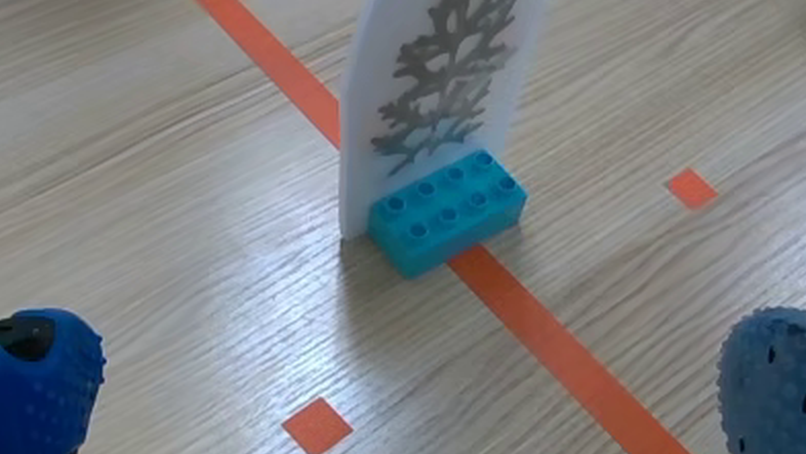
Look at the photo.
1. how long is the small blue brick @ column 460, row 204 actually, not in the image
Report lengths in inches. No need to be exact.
3 inches.
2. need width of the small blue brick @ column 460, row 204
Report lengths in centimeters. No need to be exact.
4 centimeters.
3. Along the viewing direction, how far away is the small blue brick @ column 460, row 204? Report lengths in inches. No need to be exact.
14 inches.
